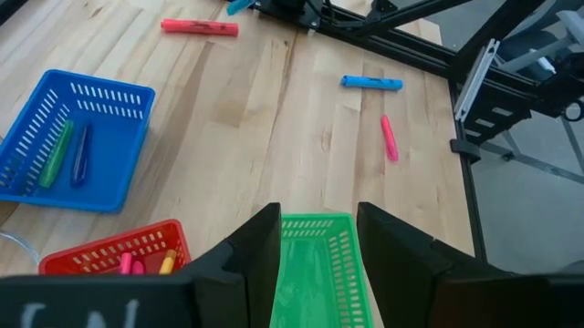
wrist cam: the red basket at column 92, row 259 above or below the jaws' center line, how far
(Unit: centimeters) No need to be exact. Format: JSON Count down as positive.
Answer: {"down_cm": 12}
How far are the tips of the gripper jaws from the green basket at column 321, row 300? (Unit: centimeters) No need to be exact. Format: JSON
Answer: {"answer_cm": 27}
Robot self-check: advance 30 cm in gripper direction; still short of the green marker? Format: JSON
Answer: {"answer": false}
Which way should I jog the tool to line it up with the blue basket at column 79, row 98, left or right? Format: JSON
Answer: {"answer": "left"}
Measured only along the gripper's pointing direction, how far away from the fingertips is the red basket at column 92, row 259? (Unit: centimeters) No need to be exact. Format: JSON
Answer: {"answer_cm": 13}
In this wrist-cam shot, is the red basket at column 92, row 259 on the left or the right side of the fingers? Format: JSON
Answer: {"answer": "left"}
